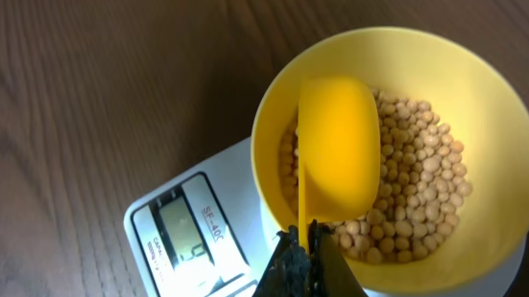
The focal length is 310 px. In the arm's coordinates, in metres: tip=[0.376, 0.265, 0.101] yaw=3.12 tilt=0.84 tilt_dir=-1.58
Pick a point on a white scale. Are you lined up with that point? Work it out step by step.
White scale: at (202, 229)
Where the gripper would land if it went straight down: (299, 272)
Gap right in the image ≈ -0.058 m
Gap up in the image ≈ 0.023 m
Image right, in the arm's axes = (cos(yaw), sin(yaw)) = (cos(3.12), sin(3.12)) = (-1.000, 0.022)
Image up, in the arm's axes = (-sin(yaw), cos(yaw)) = (-0.022, -1.000)
Move = gap right · image right + gap up · image up = -0.058 · (-1.000, 0.022) + 0.023 · (-0.022, -1.000) = (0.057, -0.024) m
Goal = tip + move = (0.376, 0.265) + (0.057, -0.024) = (0.433, 0.241) m
Length of the move = √(0.057² + (-0.024)²) = 0.062 m
Lined up (within 0.02 m)? 0.062 ≥ 0.02, so no
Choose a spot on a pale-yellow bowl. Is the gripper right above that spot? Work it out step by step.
Pale-yellow bowl: at (405, 60)
Where the gripper would land if it went straight down: (299, 272)
Gap right in the image ≈ 0.056 m
Gap up in the image ≈ 0.099 m
Image right, in the arm's axes = (cos(yaw), sin(yaw)) = (cos(3.12), sin(3.12)) = (-1.000, 0.022)
Image up, in the arm's axes = (-sin(yaw), cos(yaw)) = (-0.022, -1.000)
Move = gap right · image right + gap up · image up = 0.056 · (-1.000, 0.022) + 0.099 · (-0.022, -1.000) = (-0.058, -0.098) m
Goal = tip + move = (0.376, 0.265) + (-0.058, -0.098) = (0.318, 0.167) m
Length of the move = √((-0.058)² + (-0.098)²) = 0.114 m
Lined up (within 0.02 m)? 0.114 ≥ 0.02, so no
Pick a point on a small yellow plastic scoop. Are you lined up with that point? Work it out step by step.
Small yellow plastic scoop: at (339, 133)
Where the gripper would land if it went straight down: (299, 272)
Gap right in the image ≈ 0.016 m
Gap up in the image ≈ 0.045 m
Image right, in the arm's axes = (cos(yaw), sin(yaw)) = (cos(3.12), sin(3.12)) = (-1.000, 0.022)
Image up, in the arm's axes = (-sin(yaw), cos(yaw)) = (-0.022, -1.000)
Move = gap right · image right + gap up · image up = 0.016 · (-1.000, 0.022) + 0.045 · (-0.022, -1.000) = (-0.017, -0.045) m
Goal = tip + move = (0.376, 0.265) + (-0.017, -0.045) = (0.359, 0.220) m
Length of the move = √((-0.017)² + (-0.045)²) = 0.048 m
Lined up (within 0.02 m)? 0.048 ≥ 0.02, so no
